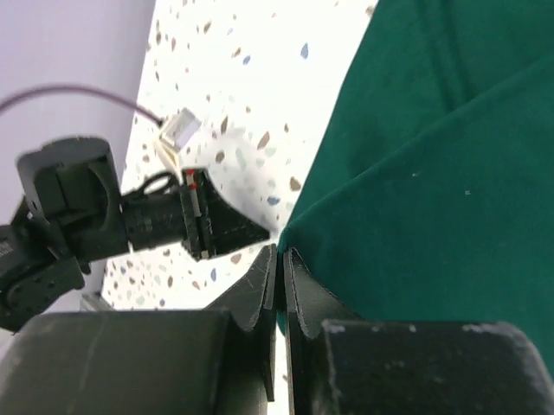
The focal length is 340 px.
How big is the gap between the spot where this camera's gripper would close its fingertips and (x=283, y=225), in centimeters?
28.1

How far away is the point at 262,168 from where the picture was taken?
44.2cm

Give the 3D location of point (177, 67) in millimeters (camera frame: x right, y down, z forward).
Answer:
(-163, -225, 520)

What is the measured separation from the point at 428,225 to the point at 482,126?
0.069 metres

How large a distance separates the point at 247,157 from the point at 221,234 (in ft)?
0.408

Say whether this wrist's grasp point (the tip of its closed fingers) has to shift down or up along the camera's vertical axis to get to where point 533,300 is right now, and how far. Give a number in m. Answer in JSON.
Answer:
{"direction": "down", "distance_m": 0.035}

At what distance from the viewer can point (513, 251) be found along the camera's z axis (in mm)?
203

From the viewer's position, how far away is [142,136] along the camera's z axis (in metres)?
0.577

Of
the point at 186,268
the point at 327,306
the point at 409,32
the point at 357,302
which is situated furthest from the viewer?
the point at 186,268

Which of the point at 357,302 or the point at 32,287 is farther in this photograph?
the point at 32,287

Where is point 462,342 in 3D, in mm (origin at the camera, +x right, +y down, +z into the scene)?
(17, 12, 32)

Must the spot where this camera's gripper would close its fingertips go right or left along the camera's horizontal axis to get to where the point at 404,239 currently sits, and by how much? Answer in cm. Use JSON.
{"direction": "right", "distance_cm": 7.6}

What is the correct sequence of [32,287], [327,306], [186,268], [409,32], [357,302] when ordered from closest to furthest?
1. [327,306]
2. [357,302]
3. [32,287]
4. [409,32]
5. [186,268]

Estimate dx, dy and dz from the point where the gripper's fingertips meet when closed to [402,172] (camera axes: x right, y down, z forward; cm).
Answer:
(7.5, -4.3, 6.0)

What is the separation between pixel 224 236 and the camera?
38.4 centimetres

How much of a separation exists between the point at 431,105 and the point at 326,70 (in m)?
0.130

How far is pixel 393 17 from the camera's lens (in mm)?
323

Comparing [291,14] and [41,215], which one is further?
[291,14]

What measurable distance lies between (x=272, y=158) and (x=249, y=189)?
5.4 cm

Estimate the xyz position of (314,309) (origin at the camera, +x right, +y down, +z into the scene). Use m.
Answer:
(0.007, 0.023, 0.080)

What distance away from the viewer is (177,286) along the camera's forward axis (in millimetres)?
548

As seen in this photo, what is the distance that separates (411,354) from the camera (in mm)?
31

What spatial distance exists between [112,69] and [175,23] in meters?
0.140

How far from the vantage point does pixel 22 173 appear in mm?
264

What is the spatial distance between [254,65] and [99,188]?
256mm

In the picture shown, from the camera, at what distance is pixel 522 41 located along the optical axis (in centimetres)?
27.7

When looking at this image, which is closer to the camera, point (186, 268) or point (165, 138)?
point (165, 138)
